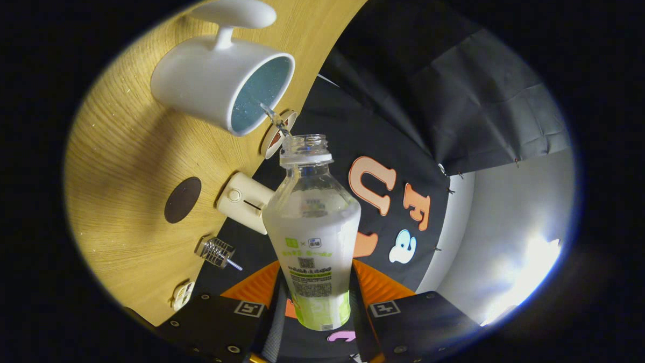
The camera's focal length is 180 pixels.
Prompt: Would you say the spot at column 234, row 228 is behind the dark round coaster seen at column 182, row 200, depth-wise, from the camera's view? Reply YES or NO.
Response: YES

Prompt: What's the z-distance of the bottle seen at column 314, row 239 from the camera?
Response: 8.1cm

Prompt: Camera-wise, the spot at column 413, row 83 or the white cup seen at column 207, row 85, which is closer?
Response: The white cup seen at column 207, row 85

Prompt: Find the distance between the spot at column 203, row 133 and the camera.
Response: 19.0cm

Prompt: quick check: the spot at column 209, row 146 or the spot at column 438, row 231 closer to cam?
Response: The spot at column 209, row 146

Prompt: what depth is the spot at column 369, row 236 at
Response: 80.7cm

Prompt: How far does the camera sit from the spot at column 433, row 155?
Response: 120.7cm

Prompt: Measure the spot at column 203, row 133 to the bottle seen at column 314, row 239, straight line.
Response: 21.9cm

